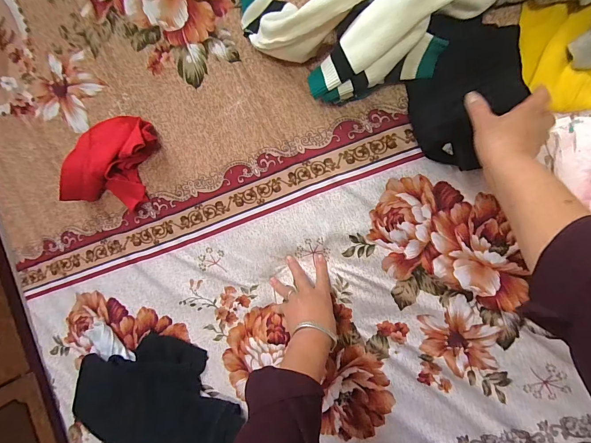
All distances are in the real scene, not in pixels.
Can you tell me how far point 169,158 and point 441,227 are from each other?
459 mm

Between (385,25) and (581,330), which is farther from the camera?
(385,25)

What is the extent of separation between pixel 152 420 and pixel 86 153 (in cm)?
47.4

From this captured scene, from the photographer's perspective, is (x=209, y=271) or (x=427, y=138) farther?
(x=209, y=271)

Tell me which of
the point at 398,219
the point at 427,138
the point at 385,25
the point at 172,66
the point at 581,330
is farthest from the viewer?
the point at 172,66

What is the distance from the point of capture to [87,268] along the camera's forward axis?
574 millimetres

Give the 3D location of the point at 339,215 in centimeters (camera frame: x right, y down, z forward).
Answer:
(7.2, -0.9, 51.8)

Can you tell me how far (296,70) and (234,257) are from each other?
32.3 cm

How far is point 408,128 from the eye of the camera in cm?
48.7

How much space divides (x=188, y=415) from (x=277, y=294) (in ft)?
0.84

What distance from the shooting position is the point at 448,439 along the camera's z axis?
1.587ft

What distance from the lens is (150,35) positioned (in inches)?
21.64

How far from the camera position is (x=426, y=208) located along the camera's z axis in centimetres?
49.6

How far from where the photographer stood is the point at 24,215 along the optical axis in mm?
580

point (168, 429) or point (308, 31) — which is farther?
point (168, 429)

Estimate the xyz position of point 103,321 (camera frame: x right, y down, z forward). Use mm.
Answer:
(-334, 174, 556)

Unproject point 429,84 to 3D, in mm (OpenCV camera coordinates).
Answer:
(192, -196, 457)

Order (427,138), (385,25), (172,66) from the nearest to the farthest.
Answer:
(385,25), (427,138), (172,66)

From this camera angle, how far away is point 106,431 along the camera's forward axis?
1.886 feet

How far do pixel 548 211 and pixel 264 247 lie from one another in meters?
0.38

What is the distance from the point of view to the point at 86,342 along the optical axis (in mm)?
587

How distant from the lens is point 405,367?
49.8 cm

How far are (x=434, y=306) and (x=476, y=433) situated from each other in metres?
0.20
